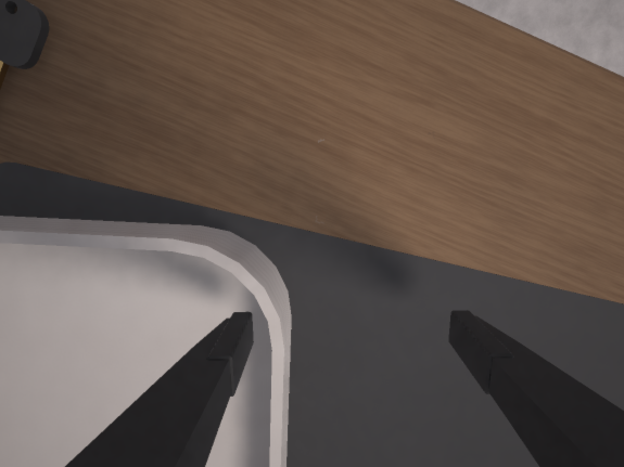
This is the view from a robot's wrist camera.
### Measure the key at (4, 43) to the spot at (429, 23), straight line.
5.8 inches

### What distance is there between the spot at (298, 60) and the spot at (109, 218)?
3.7 inches

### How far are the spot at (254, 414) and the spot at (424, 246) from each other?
3.9 inches

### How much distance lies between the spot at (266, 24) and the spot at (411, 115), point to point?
2.4 inches

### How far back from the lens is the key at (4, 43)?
4.5 inches

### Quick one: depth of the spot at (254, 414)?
5.4 inches

